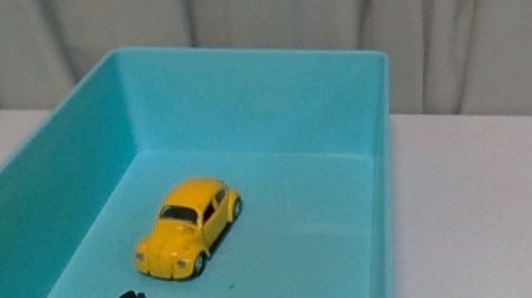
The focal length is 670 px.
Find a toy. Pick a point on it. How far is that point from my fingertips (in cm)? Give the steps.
Where the fingertips would meet: pixel (410, 297), depth ≈ 10.2 cm
Toy: pixel (196, 212), depth ≈ 46.9 cm
Forward = object depth - fingertip depth = 46.9 - 10.2 = 36.7 cm
Right of the fingertips ≈ -11.7 cm
Down from the fingertips ≈ 1.8 cm
Distance = √(forward² + right² + down²) = √(36.7² + (-11.7)² + 1.8²) = 38.6 cm
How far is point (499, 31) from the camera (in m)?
0.625
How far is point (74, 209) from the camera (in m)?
0.485
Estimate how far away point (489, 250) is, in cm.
51.6
